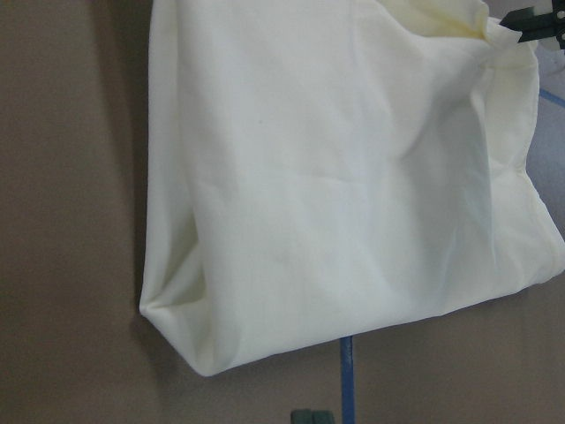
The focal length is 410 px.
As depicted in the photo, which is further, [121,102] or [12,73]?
[121,102]

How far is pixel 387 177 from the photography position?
0.898 feet

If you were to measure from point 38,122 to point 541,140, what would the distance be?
0.46 metres

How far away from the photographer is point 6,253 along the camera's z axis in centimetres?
15.9

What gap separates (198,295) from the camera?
7.76 inches

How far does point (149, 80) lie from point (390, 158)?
0.16m

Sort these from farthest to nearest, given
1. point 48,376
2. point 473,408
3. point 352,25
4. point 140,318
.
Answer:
point 473,408 → point 352,25 → point 140,318 → point 48,376

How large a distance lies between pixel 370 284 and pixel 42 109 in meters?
0.19

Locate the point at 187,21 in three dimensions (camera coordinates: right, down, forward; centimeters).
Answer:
(-4.7, -9.5, 20.2)

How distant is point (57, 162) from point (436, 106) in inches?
9.83

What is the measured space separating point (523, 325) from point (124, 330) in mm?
343

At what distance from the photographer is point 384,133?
0.27m

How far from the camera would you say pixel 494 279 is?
1.105 feet

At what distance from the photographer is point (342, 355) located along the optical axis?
24.8 centimetres

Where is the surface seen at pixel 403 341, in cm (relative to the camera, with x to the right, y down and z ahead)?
(8.1, 8.6, 27.7)

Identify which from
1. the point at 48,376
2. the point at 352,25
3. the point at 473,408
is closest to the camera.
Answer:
the point at 48,376

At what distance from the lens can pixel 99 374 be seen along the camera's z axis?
0.17 m

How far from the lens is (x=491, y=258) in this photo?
1.093 ft

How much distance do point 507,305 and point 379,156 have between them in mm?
195

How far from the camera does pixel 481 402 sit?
319 mm

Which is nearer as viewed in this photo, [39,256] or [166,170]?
[39,256]

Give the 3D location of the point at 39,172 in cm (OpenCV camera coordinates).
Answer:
(-10.0, -1.7, 16.8)

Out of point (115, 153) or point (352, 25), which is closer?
point (115, 153)
